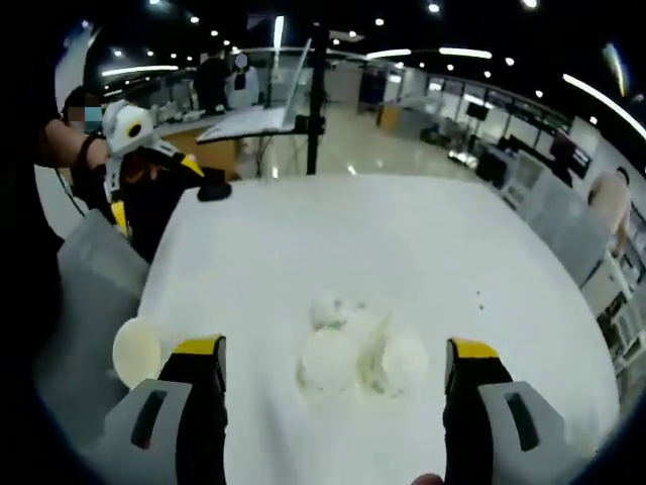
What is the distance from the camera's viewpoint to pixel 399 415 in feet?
0.62

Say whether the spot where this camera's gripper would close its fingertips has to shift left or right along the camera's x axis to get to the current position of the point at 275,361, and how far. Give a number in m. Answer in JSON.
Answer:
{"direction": "left", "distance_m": 0.083}

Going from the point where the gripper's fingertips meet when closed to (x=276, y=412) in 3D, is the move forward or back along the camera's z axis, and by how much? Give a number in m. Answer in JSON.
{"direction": "forward", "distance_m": 0.054}

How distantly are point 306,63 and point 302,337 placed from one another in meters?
0.64

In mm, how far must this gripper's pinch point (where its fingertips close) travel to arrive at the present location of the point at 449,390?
71

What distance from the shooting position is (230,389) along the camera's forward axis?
191mm

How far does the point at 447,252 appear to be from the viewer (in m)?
0.42

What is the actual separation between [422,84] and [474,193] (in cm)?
508.1

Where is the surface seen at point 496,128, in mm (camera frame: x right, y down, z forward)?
(3678, -2660, 3261)

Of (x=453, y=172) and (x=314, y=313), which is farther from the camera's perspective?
(x=453, y=172)

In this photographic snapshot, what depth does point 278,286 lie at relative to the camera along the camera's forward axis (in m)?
0.31

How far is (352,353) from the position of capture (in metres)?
0.18

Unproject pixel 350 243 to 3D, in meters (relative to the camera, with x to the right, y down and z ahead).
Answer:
(0.032, -0.006, 0.404)

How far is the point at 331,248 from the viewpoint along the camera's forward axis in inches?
15.31

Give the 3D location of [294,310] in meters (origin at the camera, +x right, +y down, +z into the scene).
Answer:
(-0.055, 0.090, 0.287)

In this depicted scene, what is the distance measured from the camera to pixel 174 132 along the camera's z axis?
4.120 ft

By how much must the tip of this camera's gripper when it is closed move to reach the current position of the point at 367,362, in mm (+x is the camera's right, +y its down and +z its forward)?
(19, 48, 43)

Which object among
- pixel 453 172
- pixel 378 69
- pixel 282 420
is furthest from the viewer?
pixel 378 69

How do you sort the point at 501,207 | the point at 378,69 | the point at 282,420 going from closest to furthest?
the point at 282,420 → the point at 501,207 → the point at 378,69

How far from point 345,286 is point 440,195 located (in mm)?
501

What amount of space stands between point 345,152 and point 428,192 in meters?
3.04

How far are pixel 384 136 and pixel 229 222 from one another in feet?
15.43

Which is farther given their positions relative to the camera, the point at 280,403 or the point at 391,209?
the point at 391,209

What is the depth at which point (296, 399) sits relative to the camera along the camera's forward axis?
198 mm

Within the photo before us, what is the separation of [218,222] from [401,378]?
16.76 inches

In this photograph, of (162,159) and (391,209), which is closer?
(162,159)

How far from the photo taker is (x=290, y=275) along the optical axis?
33.2cm
